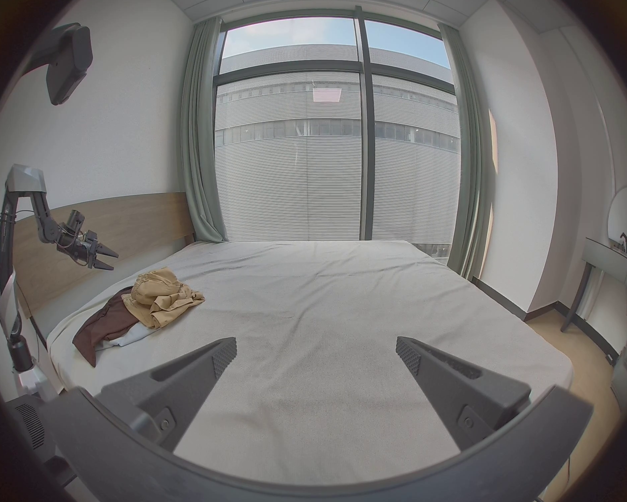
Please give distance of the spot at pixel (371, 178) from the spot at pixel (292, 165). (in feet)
2.3 feet
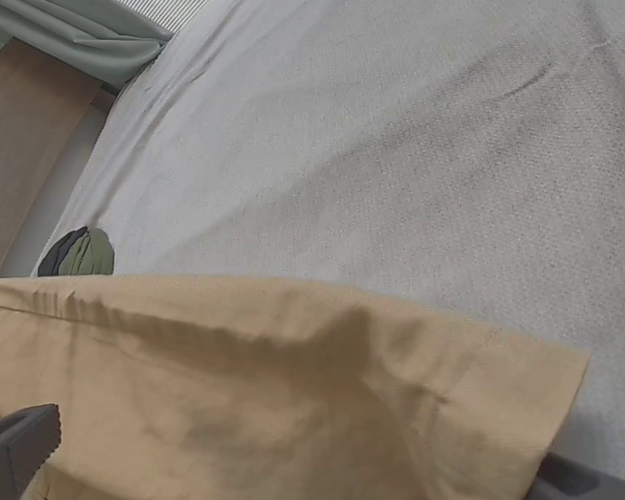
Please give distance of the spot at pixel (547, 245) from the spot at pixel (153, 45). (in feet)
4.3 feet
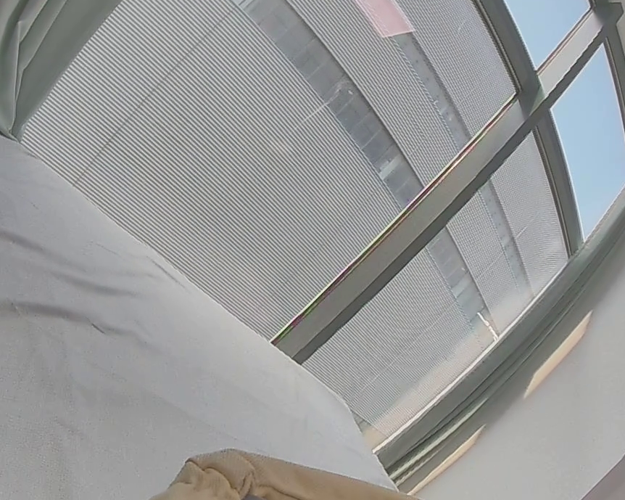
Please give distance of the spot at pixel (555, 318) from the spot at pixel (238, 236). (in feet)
6.0 feet
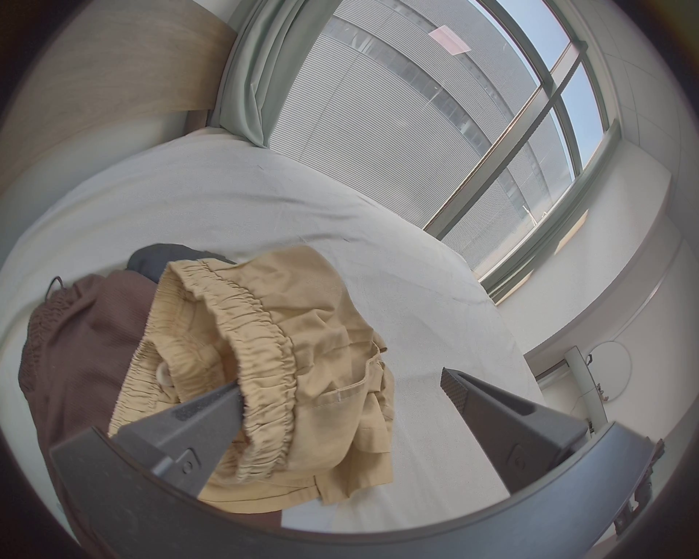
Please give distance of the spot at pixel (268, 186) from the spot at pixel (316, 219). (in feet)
0.6 feet
